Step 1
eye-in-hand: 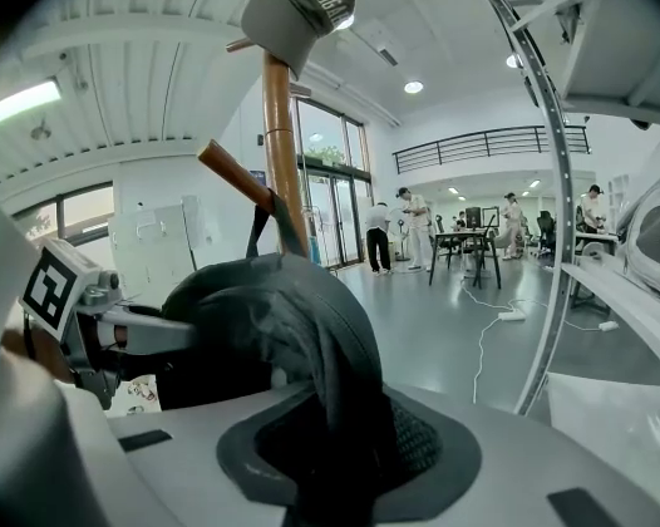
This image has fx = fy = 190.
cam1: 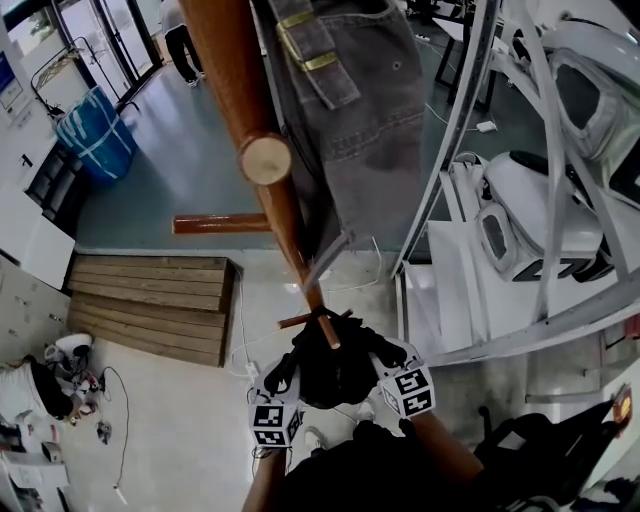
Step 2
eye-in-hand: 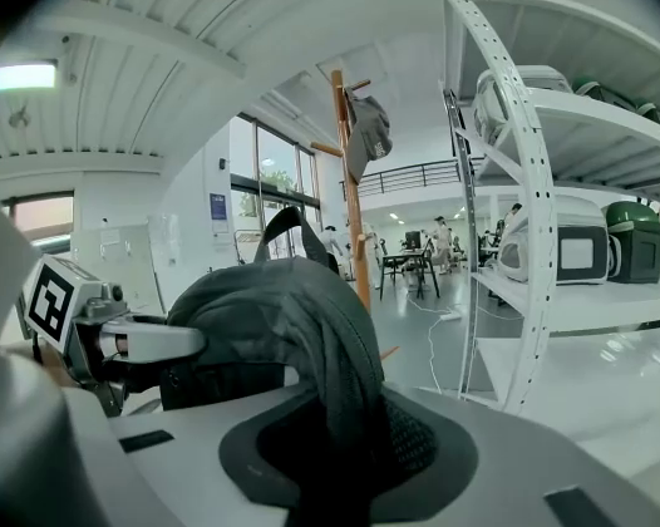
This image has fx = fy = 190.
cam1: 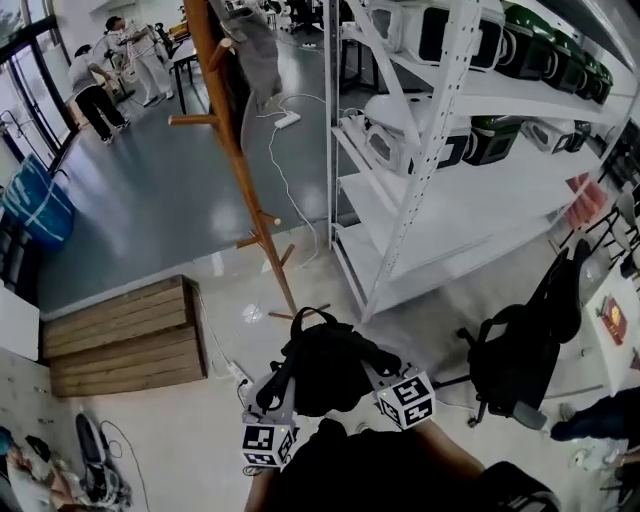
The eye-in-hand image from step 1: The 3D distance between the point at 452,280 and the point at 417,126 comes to 5.20 metres.
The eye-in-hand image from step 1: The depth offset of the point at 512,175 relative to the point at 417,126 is -1.54 metres.
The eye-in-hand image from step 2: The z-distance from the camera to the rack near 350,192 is 0.48 metres.
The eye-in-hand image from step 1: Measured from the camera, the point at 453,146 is 4.43 metres away.
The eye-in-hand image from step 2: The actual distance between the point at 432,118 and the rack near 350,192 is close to 6.45 metres.
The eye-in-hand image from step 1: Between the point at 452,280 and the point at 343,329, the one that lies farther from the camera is the point at 452,280.
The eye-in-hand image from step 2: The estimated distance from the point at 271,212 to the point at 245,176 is 1.02 metres.
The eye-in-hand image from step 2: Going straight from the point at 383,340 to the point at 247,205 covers 3.71 metres.
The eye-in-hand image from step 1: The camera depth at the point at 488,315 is 1.36 metres.
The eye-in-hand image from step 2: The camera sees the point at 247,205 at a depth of 3.87 metres.
